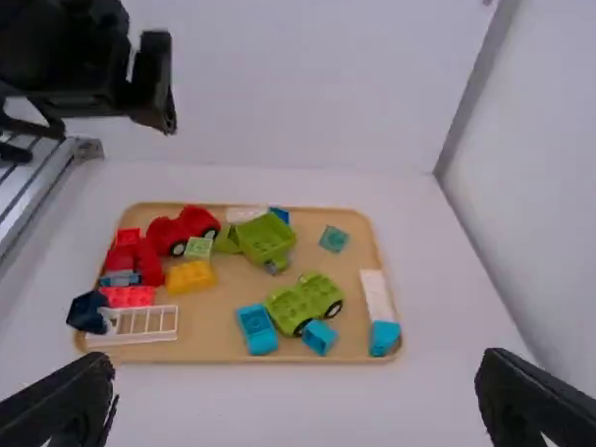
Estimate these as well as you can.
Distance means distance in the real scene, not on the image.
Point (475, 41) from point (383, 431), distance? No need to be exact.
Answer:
~0.57 meters
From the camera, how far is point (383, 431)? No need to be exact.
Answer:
~0.39 meters
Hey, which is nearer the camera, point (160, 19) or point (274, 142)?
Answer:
point (160, 19)
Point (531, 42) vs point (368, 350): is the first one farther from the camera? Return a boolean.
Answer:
true
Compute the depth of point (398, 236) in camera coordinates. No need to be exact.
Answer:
~0.62 meters
